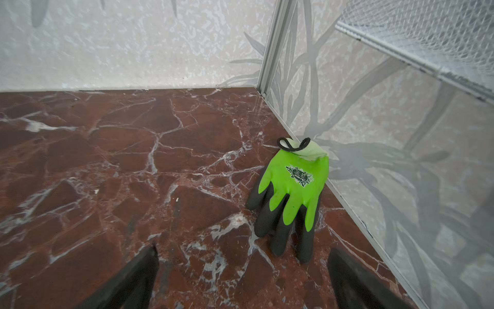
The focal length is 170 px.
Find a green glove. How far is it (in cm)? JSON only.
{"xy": [293, 187], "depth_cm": 26.4}
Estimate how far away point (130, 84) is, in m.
0.415
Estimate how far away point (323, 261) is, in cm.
22.2
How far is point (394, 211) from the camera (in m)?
0.276
